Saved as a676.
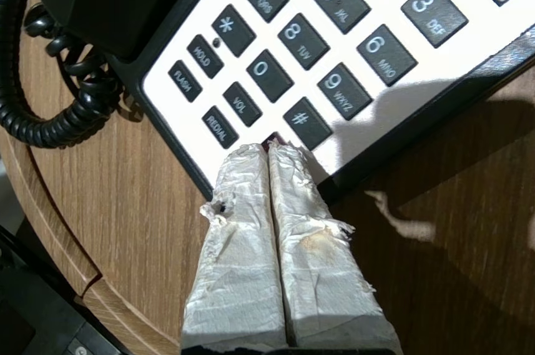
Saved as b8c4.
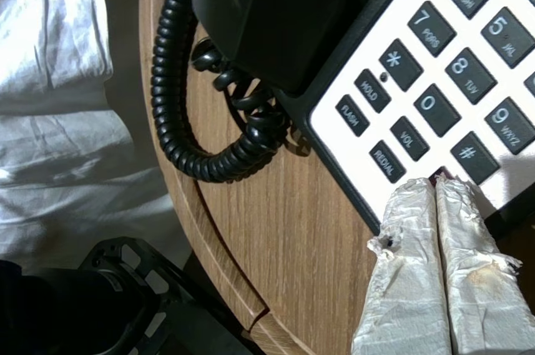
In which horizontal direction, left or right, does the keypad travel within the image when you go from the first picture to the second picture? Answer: Right.
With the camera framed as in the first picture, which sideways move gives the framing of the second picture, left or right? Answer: Left.
